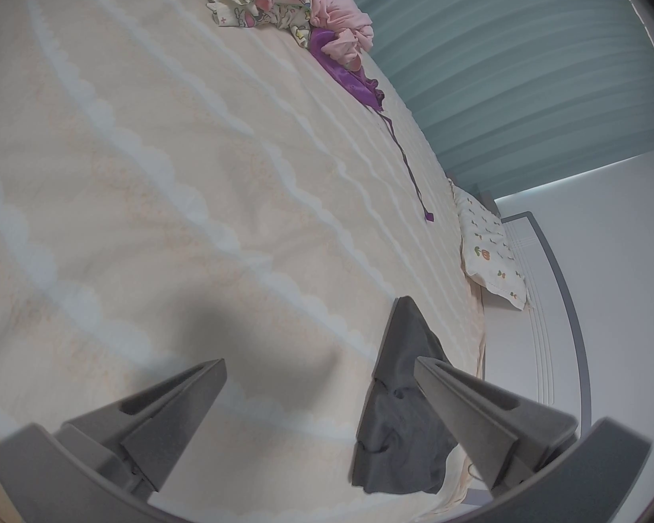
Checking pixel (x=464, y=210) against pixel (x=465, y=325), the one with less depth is pixel (x=465, y=325).
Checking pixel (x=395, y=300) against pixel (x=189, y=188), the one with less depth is pixel (x=189, y=188).
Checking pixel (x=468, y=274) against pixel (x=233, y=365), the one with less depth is pixel (x=233, y=365).
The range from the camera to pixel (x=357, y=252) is 20.8 centimetres.
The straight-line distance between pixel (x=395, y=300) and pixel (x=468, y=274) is 61.1 centimetres.
